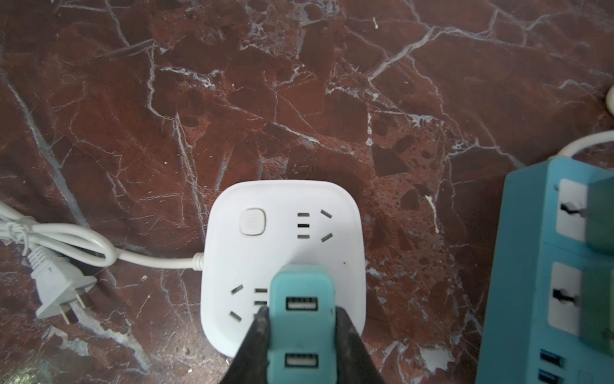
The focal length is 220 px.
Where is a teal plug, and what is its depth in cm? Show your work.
Location: (301, 304)
Edges: (270, 324), (335, 324)
Size in pixels = 335 - 270 = 65 px
Actual size ≈ 2.5 cm
Depth = focal length * actual size / size in pixels = 220 * 2.5 / 65 = 8.5 cm
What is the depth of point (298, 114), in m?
0.184
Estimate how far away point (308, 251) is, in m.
0.132
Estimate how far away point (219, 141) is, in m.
0.181
